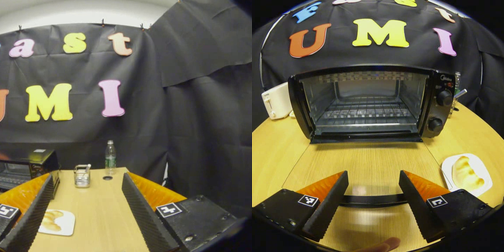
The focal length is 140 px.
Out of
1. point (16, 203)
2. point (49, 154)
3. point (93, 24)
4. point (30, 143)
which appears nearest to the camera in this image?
point (16, 203)

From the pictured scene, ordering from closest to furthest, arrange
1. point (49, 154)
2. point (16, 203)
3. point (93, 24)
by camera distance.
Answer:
1. point (16, 203)
2. point (49, 154)
3. point (93, 24)

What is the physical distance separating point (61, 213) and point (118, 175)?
447 mm

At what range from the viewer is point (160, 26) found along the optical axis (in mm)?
937

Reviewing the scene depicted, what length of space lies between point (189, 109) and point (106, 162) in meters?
0.643

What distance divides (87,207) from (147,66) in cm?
116.9

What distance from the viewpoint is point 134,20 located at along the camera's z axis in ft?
3.844

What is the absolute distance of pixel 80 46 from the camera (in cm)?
99.0

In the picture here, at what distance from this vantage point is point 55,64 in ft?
3.004

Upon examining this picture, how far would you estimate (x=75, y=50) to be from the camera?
0.976 metres

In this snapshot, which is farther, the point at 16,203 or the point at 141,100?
the point at 141,100

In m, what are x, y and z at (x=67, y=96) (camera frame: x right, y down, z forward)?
(-0.421, -0.247, 0.944)

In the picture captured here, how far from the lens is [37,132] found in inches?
33.48

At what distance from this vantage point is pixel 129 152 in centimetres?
102.6

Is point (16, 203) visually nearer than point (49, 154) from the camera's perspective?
Yes

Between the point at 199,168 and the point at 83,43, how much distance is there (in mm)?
1402

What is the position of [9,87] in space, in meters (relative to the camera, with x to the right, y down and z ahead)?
(-0.888, -0.347, 0.780)

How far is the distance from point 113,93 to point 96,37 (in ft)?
2.175

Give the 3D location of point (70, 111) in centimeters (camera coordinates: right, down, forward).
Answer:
(-39.2, -12.1, 94.0)

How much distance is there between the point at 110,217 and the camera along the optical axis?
374mm

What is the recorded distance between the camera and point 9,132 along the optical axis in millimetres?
766

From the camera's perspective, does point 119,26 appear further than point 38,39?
Yes

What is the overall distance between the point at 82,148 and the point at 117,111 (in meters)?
0.392
